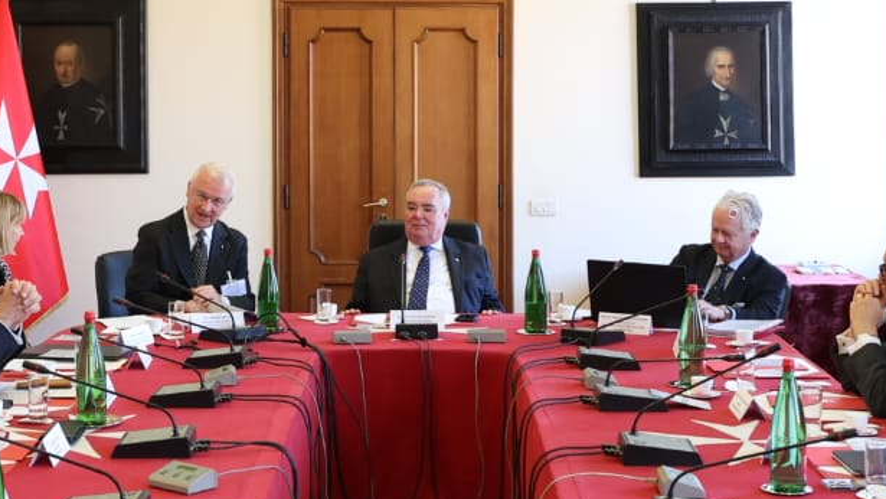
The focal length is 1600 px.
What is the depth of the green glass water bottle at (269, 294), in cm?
580.5
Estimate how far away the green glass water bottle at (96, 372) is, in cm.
429.7
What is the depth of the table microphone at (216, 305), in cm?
550.0
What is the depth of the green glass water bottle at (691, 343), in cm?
503.9
